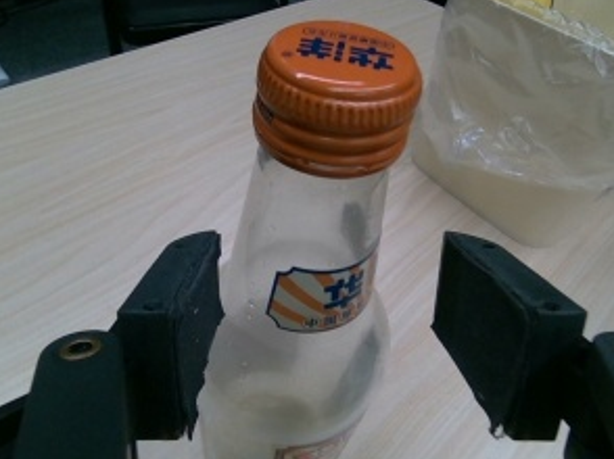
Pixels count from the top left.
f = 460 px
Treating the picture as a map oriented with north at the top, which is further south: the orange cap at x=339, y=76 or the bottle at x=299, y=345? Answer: the bottle
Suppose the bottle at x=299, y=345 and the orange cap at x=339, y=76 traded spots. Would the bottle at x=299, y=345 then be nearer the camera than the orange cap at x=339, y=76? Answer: yes
